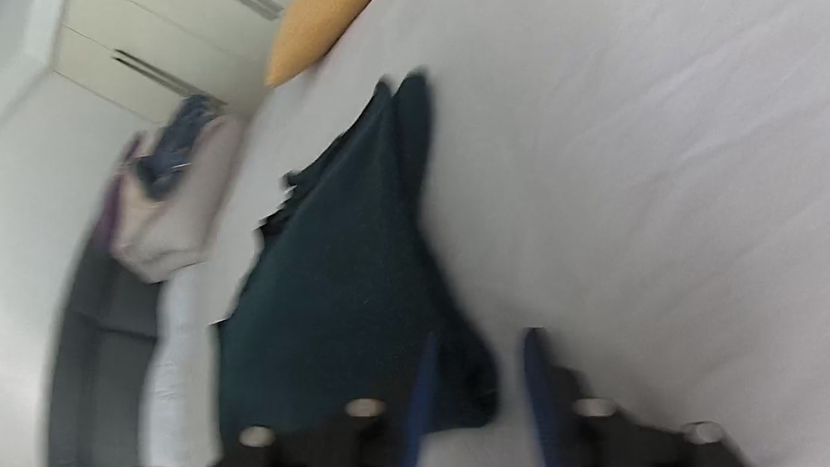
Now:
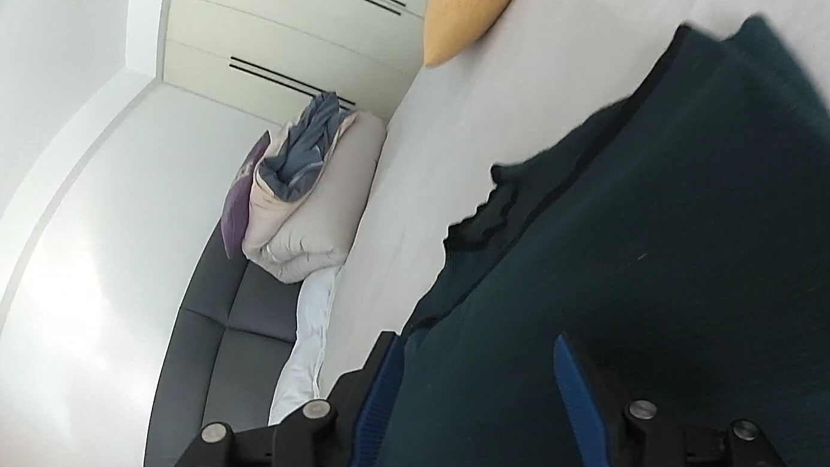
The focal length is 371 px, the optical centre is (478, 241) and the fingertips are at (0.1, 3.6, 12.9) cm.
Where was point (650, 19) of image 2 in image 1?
[399, 64]
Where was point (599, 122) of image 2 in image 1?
[333, 145]
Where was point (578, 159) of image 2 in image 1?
[317, 173]
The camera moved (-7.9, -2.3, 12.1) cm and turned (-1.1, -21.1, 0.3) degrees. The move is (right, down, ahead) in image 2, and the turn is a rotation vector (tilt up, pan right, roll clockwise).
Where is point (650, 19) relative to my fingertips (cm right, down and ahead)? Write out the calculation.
In image 1: (399, 64)
Lens distortion: too large to triangulate
Depth by eye ≈ 20.8 cm
Right of the camera ≈ 12.2 cm
Down from the camera ≈ -15.8 cm
Offset = (right, down, depth) − fingertips = (12.2, -15.8, 20.8) − (0.1, 3.6, 12.9) = (12.1, -19.4, 7.9) cm
Between the fingers? no
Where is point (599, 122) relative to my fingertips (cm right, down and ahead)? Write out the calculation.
In image 1: (333, 145)
Lens distortion: too large to triangulate
Depth by eye ≈ 19.3 cm
Right of the camera ≈ 6.8 cm
Down from the camera ≈ -6.7 cm
Offset = (right, down, depth) − fingertips = (6.8, -6.7, 19.3) − (0.1, 3.6, 12.9) = (6.7, -10.3, 6.4) cm
Between the fingers? no
